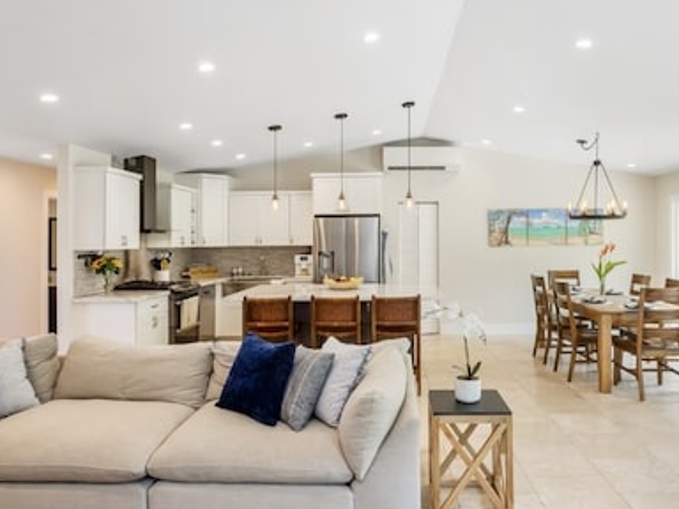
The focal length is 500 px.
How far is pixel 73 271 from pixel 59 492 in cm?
316

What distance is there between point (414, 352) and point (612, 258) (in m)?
4.46

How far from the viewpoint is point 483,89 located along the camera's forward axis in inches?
188

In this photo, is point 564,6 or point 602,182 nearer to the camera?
point 564,6

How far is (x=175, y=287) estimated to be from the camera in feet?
21.1

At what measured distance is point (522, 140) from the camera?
658 centimetres

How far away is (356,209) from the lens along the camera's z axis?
737 cm

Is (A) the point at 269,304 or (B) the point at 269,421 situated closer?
(B) the point at 269,421

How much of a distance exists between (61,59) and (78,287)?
275cm

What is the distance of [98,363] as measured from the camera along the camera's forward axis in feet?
10.7

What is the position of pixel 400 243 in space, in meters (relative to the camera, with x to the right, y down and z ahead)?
(0.97, -0.19, 7.69)

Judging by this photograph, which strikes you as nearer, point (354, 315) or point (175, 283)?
point (354, 315)

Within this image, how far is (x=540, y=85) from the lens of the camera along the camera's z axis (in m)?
4.33

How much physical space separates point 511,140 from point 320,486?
18.5 ft

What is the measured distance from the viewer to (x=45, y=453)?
2.51 metres

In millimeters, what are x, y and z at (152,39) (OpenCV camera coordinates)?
(-1156, -1347, 3139)

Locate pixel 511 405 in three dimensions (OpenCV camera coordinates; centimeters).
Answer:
(153, 133, 438)

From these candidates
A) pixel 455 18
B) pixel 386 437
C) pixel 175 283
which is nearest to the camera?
pixel 386 437

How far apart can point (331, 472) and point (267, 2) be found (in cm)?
255

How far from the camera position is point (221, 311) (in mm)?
7319

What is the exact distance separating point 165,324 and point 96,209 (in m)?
1.58

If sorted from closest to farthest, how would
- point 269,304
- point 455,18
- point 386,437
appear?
1. point 386,437
2. point 455,18
3. point 269,304

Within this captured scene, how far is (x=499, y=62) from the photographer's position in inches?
158
